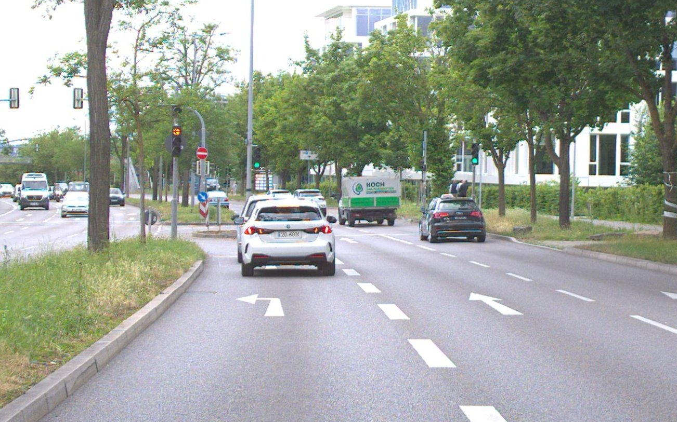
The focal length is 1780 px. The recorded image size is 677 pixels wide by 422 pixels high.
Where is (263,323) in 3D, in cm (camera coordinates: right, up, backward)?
(-91, -136, -2174)

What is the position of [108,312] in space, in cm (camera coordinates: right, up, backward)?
(-258, -114, -2004)

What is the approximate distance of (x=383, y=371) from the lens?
629 inches

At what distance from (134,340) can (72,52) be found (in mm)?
26161

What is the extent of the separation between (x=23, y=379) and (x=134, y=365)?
286 cm

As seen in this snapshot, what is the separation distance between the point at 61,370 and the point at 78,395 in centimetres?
105

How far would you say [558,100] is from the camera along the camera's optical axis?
58.7 m

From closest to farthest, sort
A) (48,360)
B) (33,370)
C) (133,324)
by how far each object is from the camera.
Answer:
(33,370)
(48,360)
(133,324)

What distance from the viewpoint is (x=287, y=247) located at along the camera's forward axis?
110 feet

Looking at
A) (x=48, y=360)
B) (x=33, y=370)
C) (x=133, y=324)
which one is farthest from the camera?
(x=133, y=324)

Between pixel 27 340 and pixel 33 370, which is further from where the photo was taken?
pixel 27 340

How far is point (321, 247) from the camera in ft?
110

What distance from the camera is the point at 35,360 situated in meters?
14.5

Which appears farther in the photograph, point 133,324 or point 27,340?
point 133,324

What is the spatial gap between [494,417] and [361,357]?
4.78 metres

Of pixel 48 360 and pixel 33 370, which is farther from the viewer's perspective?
pixel 48 360

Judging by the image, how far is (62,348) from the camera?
51.9 ft

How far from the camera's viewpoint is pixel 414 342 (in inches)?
747

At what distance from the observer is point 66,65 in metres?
42.9

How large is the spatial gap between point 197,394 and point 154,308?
9198 millimetres

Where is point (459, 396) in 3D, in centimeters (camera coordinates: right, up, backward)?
(94, -143, -1375)

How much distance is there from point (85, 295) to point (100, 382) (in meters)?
7.26

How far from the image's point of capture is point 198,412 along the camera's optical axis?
42.0 feet
